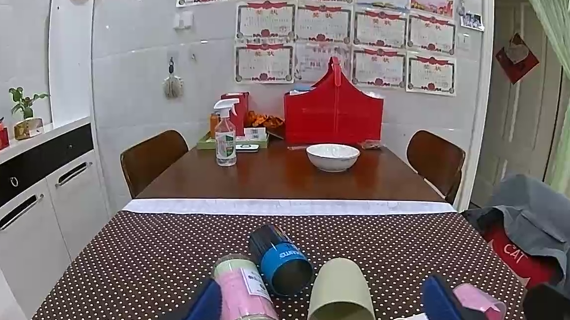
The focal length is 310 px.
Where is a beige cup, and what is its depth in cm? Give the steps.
Pixel: (341, 319)
Endpoints: (310, 302), (371, 302)
Size in pixels = 371 − 310 = 61 px
Real size ≈ 6.8 cm
Depth = focal length × real size / size in pixels = 310 × 6.8 / 61 = 34.6 cm
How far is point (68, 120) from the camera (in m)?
1.223
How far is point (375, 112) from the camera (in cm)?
121.8
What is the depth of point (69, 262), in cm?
107.2
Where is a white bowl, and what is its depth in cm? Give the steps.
Pixel: (333, 158)
Endpoints: (309, 158), (357, 158)
Size in pixels = 357 − 309 = 48 px
Real size ≈ 14.5 cm
Depth = focal length × real size / size in pixels = 310 × 14.5 / 48 = 93.6 cm
